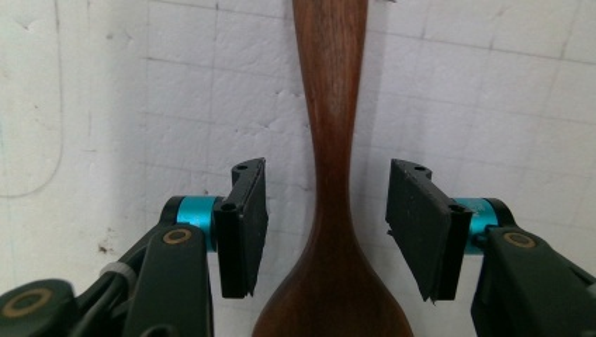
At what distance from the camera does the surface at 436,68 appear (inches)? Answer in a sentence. The range from the camera to the surface at 436,68 is 4.1in.
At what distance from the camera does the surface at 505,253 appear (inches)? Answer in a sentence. The range from the camera to the surface at 505,253 is 2.4in.
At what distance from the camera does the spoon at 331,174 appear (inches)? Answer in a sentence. The range from the camera to the spoon at 331,174 is 3.6in.
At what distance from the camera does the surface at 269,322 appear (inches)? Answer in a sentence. The range from the camera to the surface at 269,322 is 4.0in.
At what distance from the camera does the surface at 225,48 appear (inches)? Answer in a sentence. The range from the camera to the surface at 225,48 is 4.2in.
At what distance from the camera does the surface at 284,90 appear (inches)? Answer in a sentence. The range from the camera to the surface at 284,90 is 4.3in.
